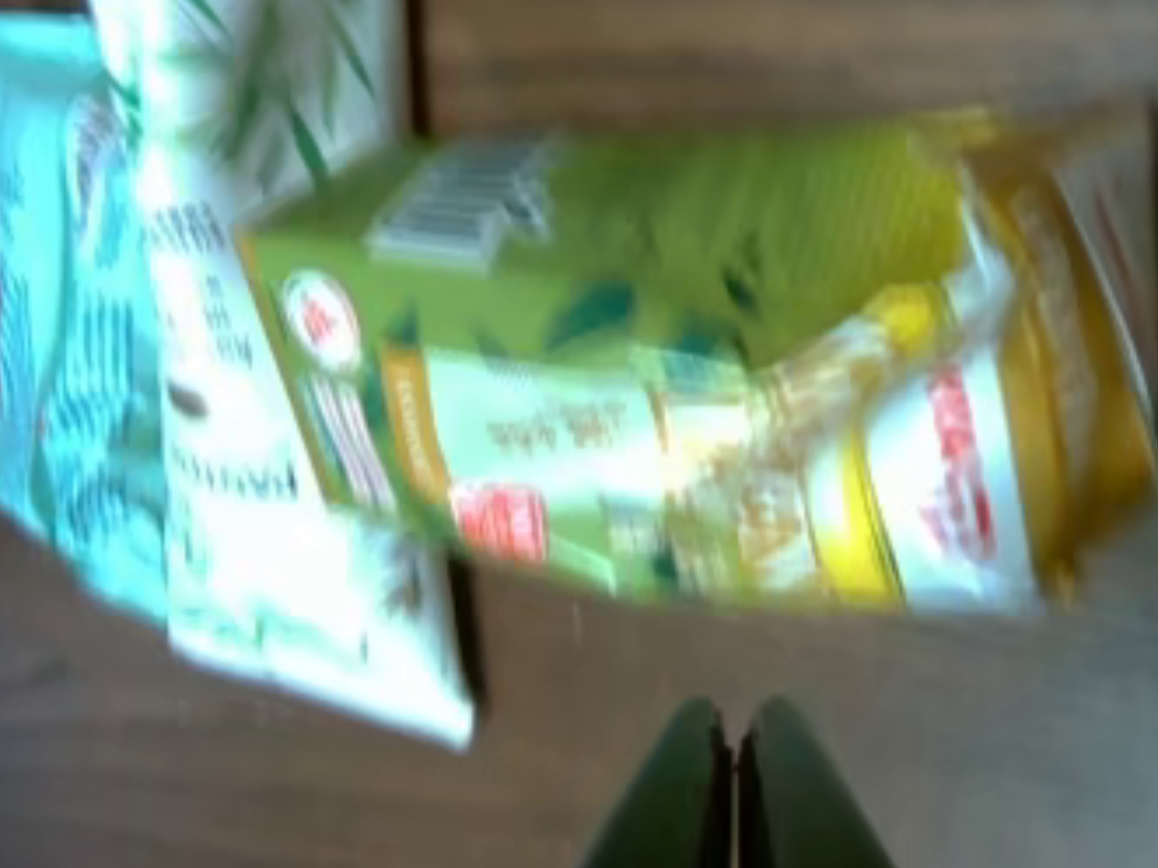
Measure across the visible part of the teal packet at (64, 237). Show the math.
Real size ~ 12.1 cm
Opposite edges: (58, 16), (74, 566)
Apparent size = sqrt((74 - 58)**2 + (566 - 16)**2) = 550 px
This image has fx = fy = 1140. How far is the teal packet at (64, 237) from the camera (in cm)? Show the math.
Depth = focal length * real size / apparent size = 1140 * 12.1 / 550 = 25.1 cm
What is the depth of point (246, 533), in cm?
21.6
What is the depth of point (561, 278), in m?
0.155
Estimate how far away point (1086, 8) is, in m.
0.155
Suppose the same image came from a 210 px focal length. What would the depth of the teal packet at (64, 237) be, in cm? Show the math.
Depth = focal length * real size / apparent size = 210 * 12.1 / 550 = 4.6 cm
